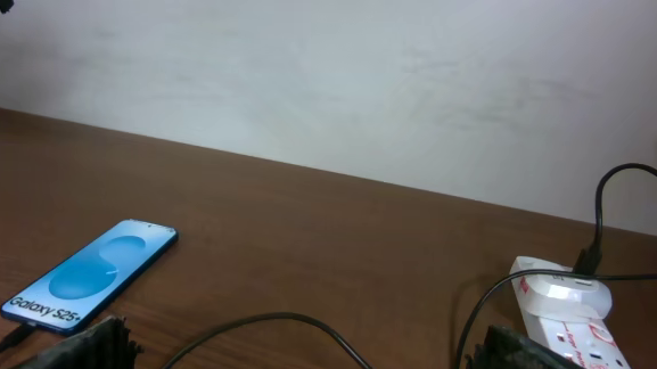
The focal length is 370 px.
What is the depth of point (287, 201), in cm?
53.2
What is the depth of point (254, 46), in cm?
58.3
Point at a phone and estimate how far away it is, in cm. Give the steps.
Position in the image: (64, 300)
Endpoints: (31, 323), (168, 227)
Span in the image = sqrt((168 - 31)**2 + (323 - 227)**2) = 167 px
Physical span ~ 15.6 cm
Distance from the camera = focal length * physical span / span in the image = 370 * 15.6 / 167 = 34.6 cm
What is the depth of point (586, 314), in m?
0.320
